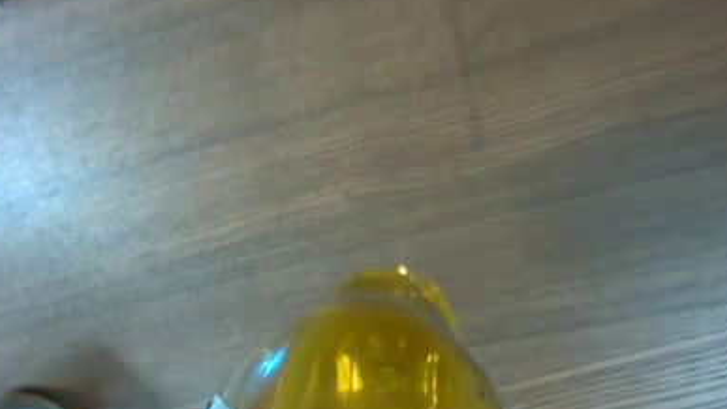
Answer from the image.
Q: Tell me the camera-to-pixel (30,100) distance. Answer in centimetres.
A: 31.5 cm.
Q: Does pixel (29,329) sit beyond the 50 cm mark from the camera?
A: No.
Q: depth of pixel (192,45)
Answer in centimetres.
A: 30.6 cm.
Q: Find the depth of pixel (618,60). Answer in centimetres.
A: 29.7 cm.
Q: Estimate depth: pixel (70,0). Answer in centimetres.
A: 30.5 cm.
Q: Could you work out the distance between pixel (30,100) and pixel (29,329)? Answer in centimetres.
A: 12.7 cm.
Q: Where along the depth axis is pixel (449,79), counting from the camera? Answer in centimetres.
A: 30.2 cm.
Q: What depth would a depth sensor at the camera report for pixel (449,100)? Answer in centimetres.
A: 30.4 cm.
